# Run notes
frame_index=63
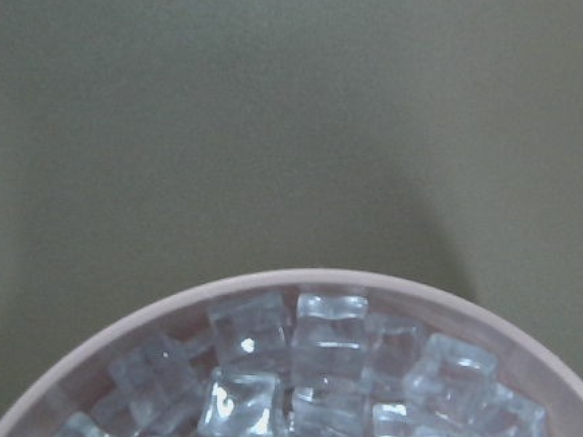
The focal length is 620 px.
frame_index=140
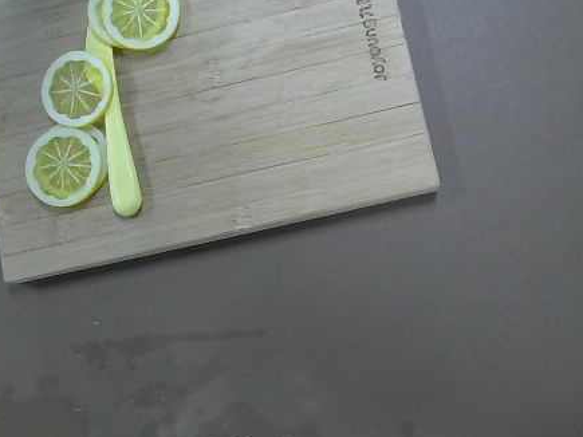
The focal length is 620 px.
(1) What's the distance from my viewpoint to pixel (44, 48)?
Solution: about 0.482 m
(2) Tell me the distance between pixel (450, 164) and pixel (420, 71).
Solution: about 0.073 m
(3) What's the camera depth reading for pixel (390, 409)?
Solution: about 0.439 m
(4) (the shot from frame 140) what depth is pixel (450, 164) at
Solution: about 0.452 m
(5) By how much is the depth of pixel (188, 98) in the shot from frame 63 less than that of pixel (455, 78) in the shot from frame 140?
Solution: 0.204 m
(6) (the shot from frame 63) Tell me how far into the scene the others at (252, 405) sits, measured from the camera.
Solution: about 0.195 m
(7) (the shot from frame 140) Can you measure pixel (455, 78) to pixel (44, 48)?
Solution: about 0.312 m
